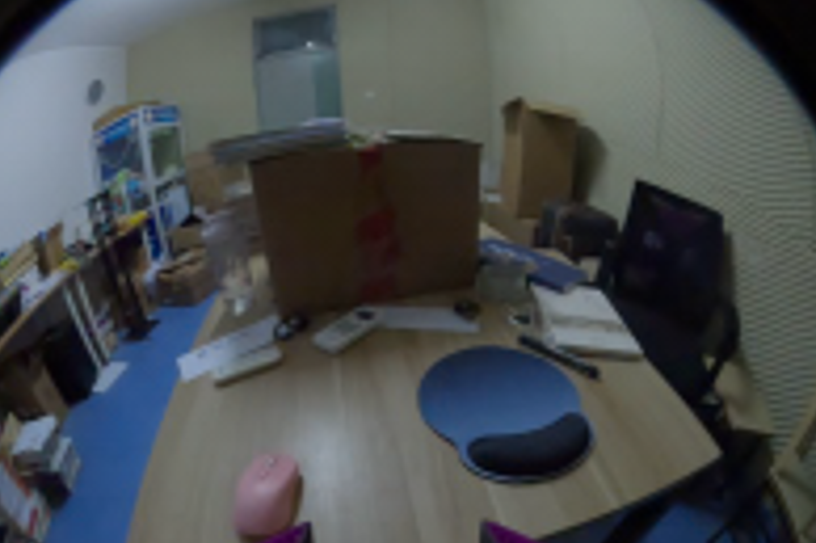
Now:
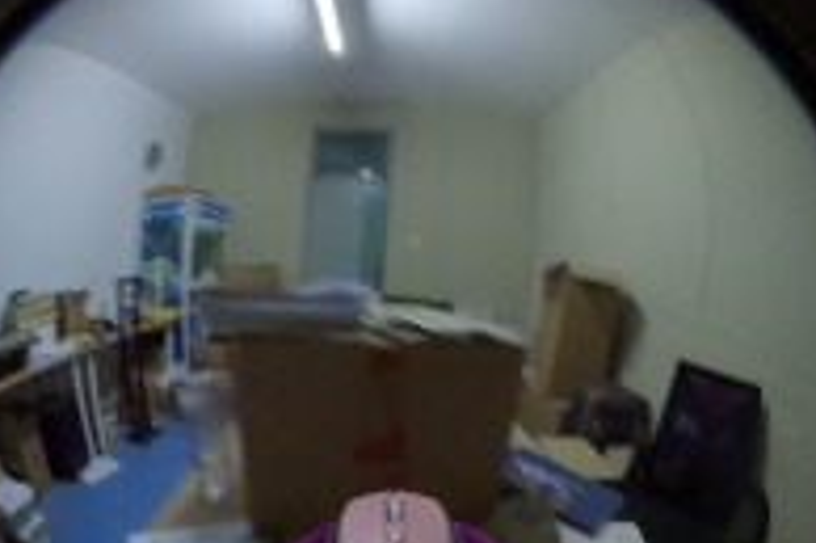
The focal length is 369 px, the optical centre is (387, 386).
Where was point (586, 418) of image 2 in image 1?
[557, 233]
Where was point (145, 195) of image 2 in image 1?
[94, 125]
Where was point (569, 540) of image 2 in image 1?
[541, 293]
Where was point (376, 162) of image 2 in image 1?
[320, 34]
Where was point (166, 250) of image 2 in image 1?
[125, 162]
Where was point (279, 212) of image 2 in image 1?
[229, 96]
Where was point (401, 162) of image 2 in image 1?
[345, 29]
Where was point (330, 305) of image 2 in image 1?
[320, 129]
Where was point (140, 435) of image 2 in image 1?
[139, 331]
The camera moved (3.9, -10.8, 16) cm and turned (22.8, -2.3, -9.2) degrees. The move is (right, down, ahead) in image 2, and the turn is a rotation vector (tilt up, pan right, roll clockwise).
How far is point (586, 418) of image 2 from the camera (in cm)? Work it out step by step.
Same point in image 1: (557, 233)
Lens distortion: too large to triangulate
Depth by eye ≈ 168.7 cm
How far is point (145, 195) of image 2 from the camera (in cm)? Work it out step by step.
Same point in image 1: (94, 125)
Lens distortion: too large to triangulate
Depth by eye ≈ 263.9 cm
